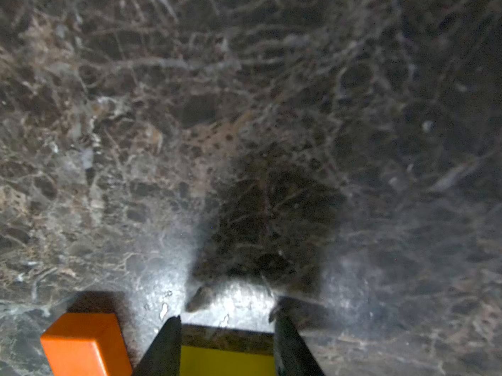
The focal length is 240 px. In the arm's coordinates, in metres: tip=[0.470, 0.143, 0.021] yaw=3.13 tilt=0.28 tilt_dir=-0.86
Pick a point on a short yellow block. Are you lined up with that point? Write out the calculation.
Short yellow block: pixel (227, 372)
Where the gripper would land: (227, 318)
Gap right in the image ~ 0.002 m
Gap up in the image ~ -0.017 m
Image right, in the arm's axes = (cos(yaw), sin(yaw)) = (cos(3.13), sin(3.13)) = (-1.000, 0.012)
Image up, in the arm's axes = (-sin(yaw), cos(yaw)) = (-0.012, -1.000)
Move = gap right * image right + gap up * image up = 0.002 * (-1.000, 0.012) + (-0.017) * (-0.012, -1.000) = (-0.002, 0.017) m
Goal = tip + move = (0.470, 0.143) + (-0.002, 0.017) = (0.468, 0.160) m
Length of the move = sqrt((-0.002)**2 + 0.017**2) = 0.017 m
Lined up (within 0.02 m)? 0.017 < 0.02, so yes
